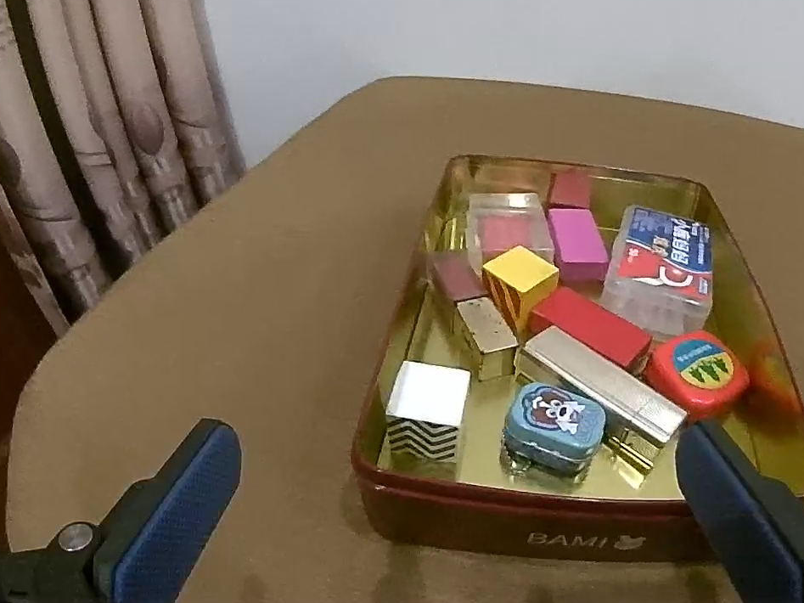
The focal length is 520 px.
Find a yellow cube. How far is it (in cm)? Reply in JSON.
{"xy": [520, 271], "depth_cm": 27.4}
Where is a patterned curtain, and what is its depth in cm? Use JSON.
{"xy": [73, 53], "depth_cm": 53.2}
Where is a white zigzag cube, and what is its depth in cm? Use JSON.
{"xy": [430, 407], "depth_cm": 20.0}
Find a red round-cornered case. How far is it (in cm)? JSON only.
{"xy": [699, 373], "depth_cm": 22.2}
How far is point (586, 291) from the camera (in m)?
0.307
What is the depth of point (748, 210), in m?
0.388
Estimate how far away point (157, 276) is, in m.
0.317
